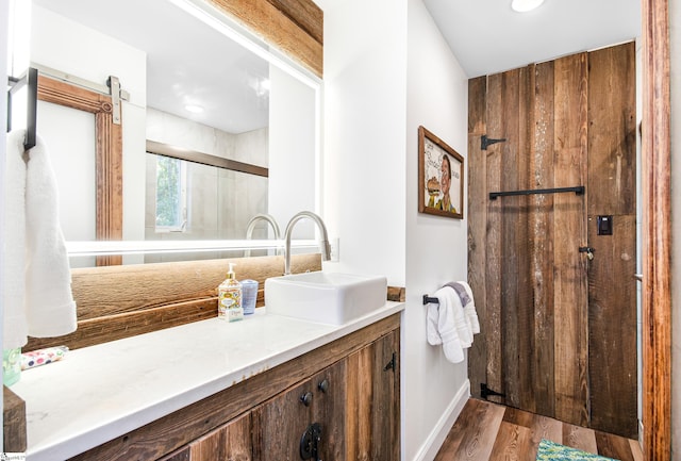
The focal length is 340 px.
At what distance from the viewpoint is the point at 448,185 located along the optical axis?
205 cm

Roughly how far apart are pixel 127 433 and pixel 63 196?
690 mm

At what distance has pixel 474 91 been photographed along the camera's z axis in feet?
8.14

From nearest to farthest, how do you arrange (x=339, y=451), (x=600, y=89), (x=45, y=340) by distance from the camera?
(x=45, y=340)
(x=339, y=451)
(x=600, y=89)

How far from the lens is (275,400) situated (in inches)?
34.0

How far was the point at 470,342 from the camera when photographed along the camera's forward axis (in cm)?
182

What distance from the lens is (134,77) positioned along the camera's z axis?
1.10m

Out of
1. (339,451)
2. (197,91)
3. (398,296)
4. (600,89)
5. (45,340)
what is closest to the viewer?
(45,340)

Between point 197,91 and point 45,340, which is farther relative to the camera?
point 197,91

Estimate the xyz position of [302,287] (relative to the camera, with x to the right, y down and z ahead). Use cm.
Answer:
(-14, 21, 123)

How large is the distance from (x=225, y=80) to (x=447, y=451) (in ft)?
7.18

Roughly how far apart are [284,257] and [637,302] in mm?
2031

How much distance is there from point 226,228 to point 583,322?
2.18 meters

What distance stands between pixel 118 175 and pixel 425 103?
1.42 m

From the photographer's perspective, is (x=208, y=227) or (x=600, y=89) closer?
(x=208, y=227)

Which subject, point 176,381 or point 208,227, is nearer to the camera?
point 176,381

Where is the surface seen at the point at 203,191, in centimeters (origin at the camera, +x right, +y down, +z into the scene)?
(-53, -15, 132)

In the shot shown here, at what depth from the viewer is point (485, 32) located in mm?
1953

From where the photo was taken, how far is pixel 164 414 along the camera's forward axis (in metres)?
0.62

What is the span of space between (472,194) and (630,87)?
3.45 ft

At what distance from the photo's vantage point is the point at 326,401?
3.41 feet

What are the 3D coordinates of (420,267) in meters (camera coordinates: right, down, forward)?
(0.41, 0.19, 1.73)

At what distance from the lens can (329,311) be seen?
1.16 m
